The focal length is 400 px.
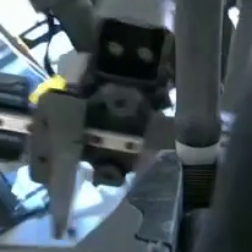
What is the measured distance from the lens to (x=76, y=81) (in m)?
0.234

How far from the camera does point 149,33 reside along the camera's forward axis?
224mm

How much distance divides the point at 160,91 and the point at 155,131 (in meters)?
0.025

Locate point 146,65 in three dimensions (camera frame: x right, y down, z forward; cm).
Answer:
(1.3, -3.6, 23.3)

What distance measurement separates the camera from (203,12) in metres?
0.087

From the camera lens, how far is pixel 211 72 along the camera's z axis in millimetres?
92

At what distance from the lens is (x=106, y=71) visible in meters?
0.237

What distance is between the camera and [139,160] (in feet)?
0.765

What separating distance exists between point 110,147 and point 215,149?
14.1cm

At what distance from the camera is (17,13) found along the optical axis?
2.431 m

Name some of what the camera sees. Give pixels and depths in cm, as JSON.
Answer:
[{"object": "grey metal shaft", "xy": [201, 23], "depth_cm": 8.8}]

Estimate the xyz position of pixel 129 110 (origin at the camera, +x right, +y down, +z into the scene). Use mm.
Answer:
(3, -9, 233)

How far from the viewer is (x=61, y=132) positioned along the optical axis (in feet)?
0.758

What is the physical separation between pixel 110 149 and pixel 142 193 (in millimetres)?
157
